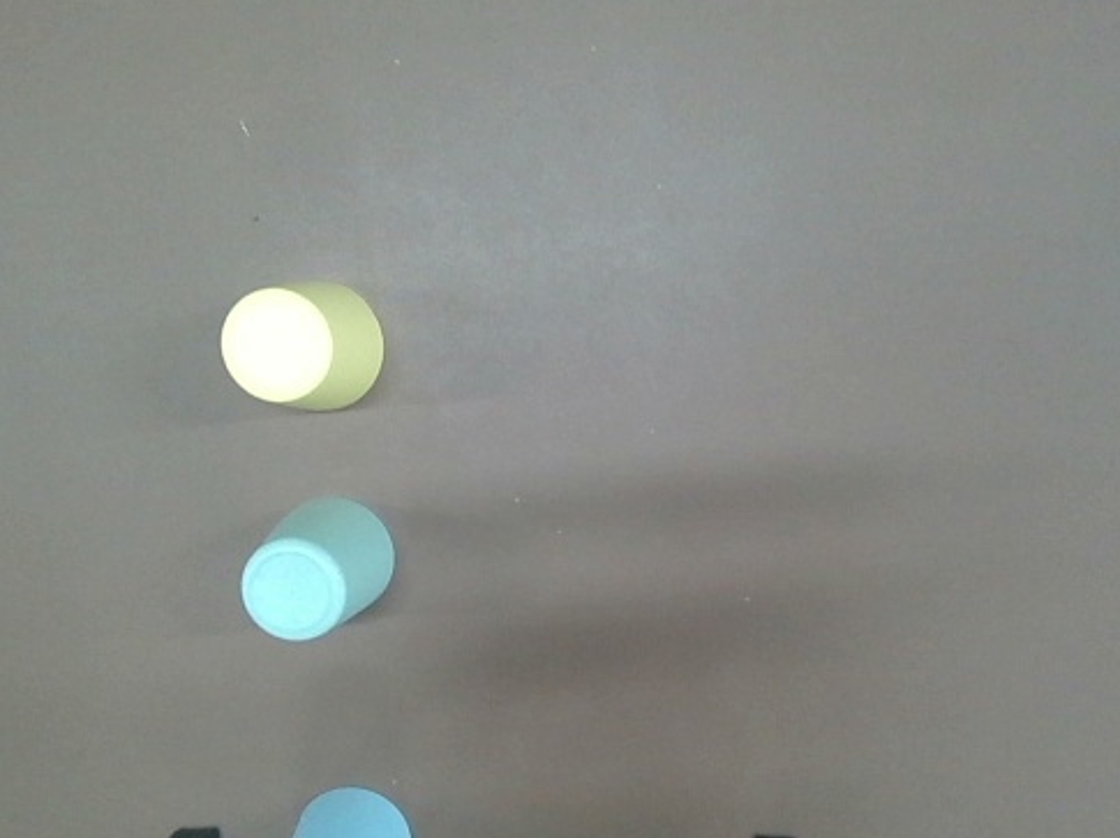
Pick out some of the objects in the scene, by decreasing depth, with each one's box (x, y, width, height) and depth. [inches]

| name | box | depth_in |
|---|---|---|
| blue cup | [240, 496, 155, 146] | 18.4 |
| yellow cup | [222, 282, 161, 129] | 17.7 |

